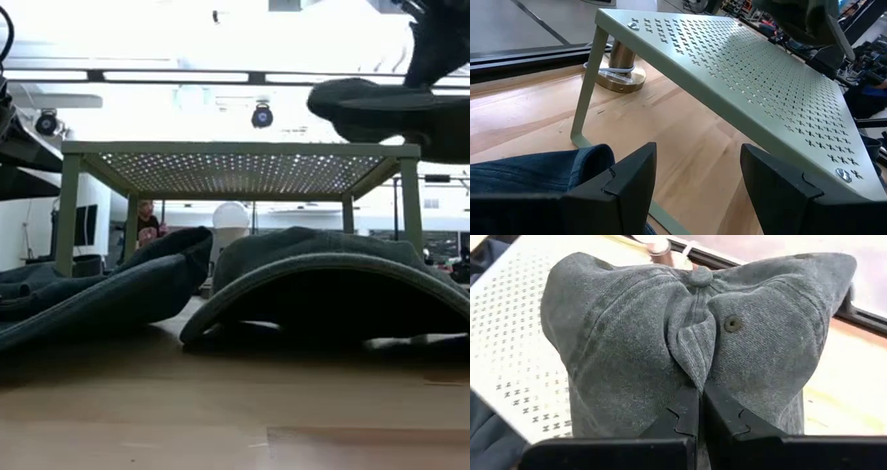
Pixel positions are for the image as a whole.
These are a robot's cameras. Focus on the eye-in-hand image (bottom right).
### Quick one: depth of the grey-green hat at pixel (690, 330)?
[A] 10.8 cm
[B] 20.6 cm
A

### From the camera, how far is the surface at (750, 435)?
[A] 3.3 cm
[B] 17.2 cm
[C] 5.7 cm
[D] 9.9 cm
C

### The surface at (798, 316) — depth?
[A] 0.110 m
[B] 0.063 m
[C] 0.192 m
A

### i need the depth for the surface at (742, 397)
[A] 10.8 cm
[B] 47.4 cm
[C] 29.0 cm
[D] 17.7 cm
A

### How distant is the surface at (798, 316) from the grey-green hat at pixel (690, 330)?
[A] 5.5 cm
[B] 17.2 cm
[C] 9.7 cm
A

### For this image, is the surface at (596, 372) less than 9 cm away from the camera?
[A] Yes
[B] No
B

